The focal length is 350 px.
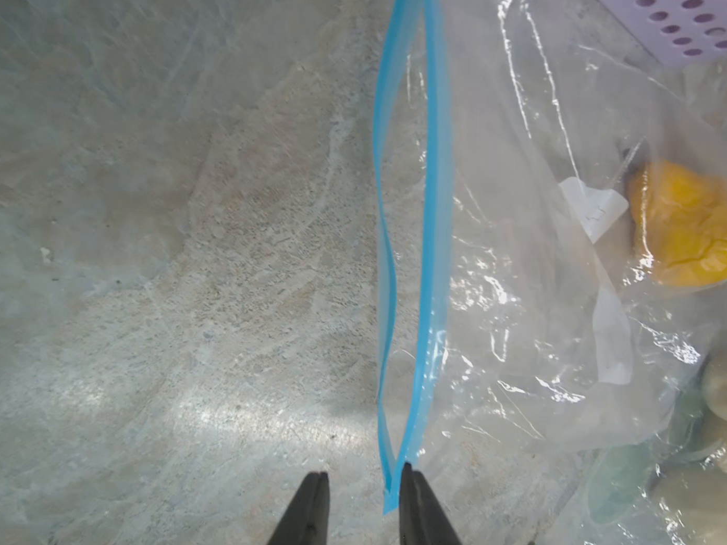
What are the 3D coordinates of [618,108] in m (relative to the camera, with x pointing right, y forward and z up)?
(0.167, 0.230, 0.100)

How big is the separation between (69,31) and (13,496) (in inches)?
6.25

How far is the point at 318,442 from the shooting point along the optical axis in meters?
0.19

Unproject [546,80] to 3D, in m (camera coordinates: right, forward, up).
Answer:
(0.103, 0.199, 0.101)

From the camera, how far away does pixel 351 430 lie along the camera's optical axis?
0.19 metres

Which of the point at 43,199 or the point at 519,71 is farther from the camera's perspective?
the point at 519,71

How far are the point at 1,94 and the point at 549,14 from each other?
0.24 meters

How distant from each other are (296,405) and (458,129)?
0.512 ft

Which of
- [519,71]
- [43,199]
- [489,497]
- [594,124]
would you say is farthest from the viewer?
[489,497]

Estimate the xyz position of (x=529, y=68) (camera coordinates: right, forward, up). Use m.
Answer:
(0.090, 0.192, 0.103)

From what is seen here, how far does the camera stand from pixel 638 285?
0.28m

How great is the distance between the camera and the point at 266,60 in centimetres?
14.0

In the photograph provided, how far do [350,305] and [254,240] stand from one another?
2.20 inches

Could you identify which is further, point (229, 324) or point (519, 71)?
point (519, 71)

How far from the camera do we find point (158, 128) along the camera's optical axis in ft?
0.42

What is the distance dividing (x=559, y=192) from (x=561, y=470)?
0.23m

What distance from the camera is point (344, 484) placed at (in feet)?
0.65

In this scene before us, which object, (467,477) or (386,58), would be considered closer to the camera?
(386,58)

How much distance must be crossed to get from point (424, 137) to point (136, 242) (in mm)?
134

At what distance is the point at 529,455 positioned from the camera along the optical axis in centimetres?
27.2

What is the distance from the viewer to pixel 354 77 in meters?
0.15

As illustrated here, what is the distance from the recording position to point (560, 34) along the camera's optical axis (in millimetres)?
196

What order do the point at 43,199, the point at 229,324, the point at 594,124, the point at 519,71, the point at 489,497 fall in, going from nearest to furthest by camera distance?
the point at 43,199 < the point at 229,324 < the point at 519,71 < the point at 594,124 < the point at 489,497
